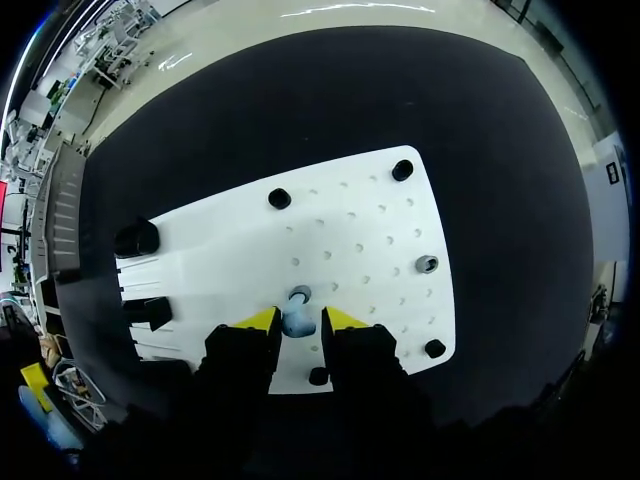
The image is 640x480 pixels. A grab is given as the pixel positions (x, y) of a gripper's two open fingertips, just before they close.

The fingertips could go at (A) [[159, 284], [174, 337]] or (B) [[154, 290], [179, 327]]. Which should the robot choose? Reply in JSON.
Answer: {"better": "A", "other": "blocked"}

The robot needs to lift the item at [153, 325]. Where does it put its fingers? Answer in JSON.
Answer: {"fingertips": [[158, 288], [175, 333]]}

